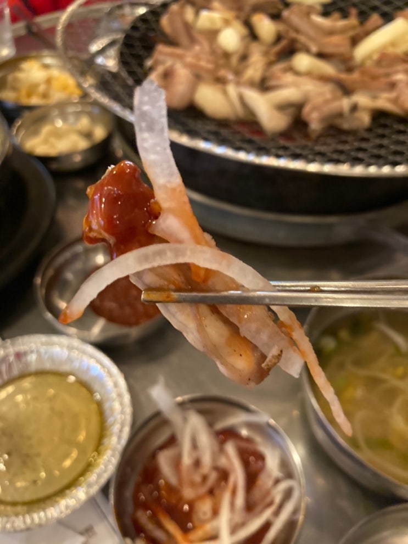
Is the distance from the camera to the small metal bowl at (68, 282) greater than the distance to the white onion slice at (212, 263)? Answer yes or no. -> yes
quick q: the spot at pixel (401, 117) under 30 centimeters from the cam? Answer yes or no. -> no
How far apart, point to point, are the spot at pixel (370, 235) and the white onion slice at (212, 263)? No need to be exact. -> about 24 centimeters
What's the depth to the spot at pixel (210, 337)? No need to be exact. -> about 24 centimeters
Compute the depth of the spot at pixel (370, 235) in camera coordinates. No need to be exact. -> about 44 centimeters
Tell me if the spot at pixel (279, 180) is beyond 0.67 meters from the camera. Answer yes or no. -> no
